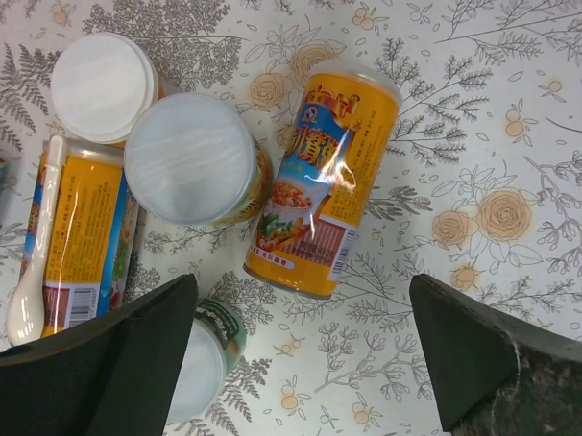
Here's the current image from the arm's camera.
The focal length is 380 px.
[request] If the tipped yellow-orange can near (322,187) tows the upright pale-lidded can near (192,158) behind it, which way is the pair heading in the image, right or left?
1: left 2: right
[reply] 2: right
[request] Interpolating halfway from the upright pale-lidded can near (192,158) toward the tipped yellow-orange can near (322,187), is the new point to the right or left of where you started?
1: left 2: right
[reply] 2: right
